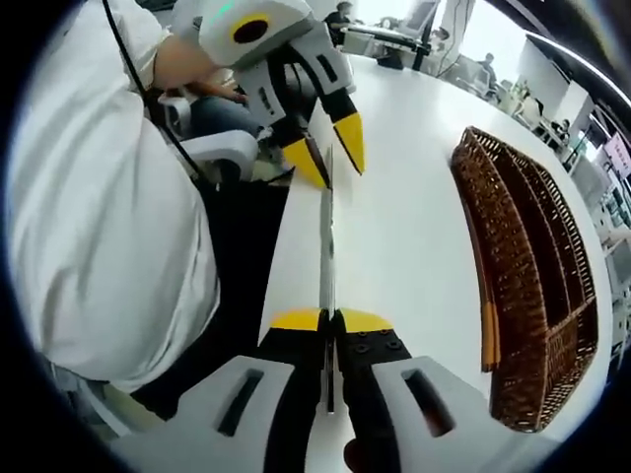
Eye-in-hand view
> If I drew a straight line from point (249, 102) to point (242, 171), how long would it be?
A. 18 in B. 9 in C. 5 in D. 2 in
B
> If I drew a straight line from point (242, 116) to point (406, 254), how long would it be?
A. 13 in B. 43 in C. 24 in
C
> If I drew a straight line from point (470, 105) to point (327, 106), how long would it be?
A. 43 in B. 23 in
B
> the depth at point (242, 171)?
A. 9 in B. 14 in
B
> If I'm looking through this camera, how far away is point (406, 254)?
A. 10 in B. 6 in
B
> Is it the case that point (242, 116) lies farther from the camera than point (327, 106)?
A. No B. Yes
B
